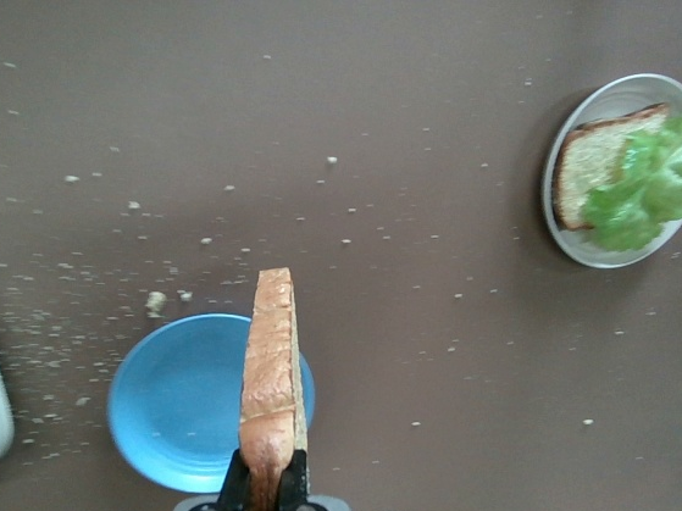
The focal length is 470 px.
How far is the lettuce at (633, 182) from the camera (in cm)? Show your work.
Physical size ≈ 12.2 cm
Edge pixels: (633, 133), (633, 249)
Size in pixels = 249 − 133 = 116 px
Depth = focal length × physical size ÷ size in pixels = 470 × 12.2 ÷ 116 = 49.4 cm
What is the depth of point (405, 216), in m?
0.480
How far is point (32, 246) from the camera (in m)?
0.411
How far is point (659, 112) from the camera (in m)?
0.478
